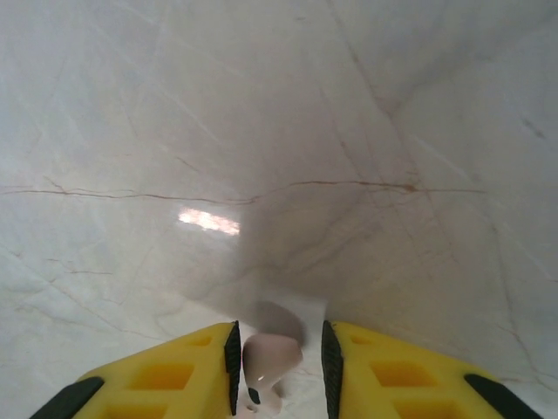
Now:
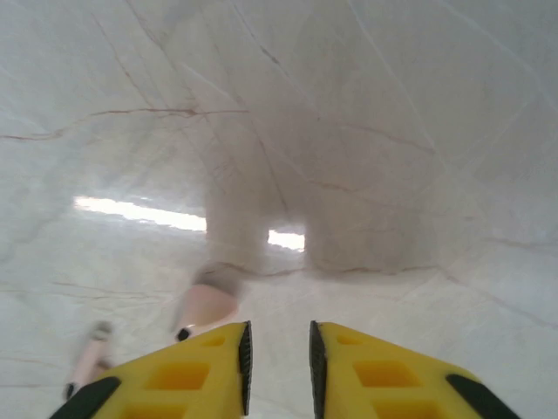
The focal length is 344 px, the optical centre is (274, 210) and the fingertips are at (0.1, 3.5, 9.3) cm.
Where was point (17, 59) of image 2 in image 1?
[229, 127]
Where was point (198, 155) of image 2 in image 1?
[407, 236]
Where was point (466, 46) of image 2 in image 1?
out of view
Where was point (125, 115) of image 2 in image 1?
[331, 187]
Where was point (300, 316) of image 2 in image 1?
out of view
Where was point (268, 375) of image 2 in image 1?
out of view
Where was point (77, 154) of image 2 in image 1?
[268, 221]
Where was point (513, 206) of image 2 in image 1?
out of view
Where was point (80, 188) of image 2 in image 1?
[264, 256]
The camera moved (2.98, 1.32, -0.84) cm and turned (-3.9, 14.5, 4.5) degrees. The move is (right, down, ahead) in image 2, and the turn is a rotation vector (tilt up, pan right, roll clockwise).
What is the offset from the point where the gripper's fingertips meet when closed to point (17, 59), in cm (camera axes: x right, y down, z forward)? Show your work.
In image 1: (229, 127)
Lens distortion: small
With the camera's turn undone = (229, 127) rotated by (3.9, -14.5, -4.5) degrees = (125, 102)
Disparity in x = 125 − 17 = 108 px
Pixels from centre = 125 − 274 = -149 px
Depth = (focal length × move right − pixels from centre × move ahead) ÷ disparity = (344 × 2.98 − (-149) × (-0.84)) ÷ 108 = (1025.12 − 125.16) ÷ 108 = 899.96 ÷ 108 = 8.3 cm
Right of the camera = (x − centre x) × depth ÷ focal length = (17 − 274) × 8.3 ÷ 344 = -6.2 cm
Down from the camera = (y − centre y) × depth ÷ focal length = (59 − 210) × 8.3 ÷ 344 = -3.6 cm
Offset = (right, down, depth) − fingertips = (-6.2, -3.6, 8.3) − (0.1, 3.5, 9.3) = (-6.3, -7.1, -1.0) cm
Would the fingertips close on that exact spot? no
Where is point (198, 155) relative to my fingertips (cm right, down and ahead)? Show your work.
In image 1: (407, 236)
Lens distortion: small
With the camera's turn undone = (407, 236) rotated by (3.9, -14.5, -4.5) degrees = (315, 205)
Disparity in x = 315 − 198 = 117 px
Pixels from centre = 315 − 274 = 41 px
Depth = (focal length × move right − pixels from centre × move ahead) ÷ disparity = (344 × 2.98 − 41 × (-0.84)) ÷ 117 = (1025.12 − (-34.44)) ÷ 117 = 1059.56 ÷ 117 = 9.1 cm
Right of the camera = (x − centre x) × depth ÷ focal length = (198 − 274) × 9.1 ÷ 344 = -2.0 cm
Down from the camera = (y − centre y) × depth ÷ focal length = (155 − 210) × 9.1 ÷ 344 = -1.5 cm
Offset = (right, down, depth) − fingertips = (-2.0, -1.5, 9.1) − (0.1, 3.5, 9.3) = (-2.1, -5.0, -0.2) cm
Would the fingertips close on that exact spot? no
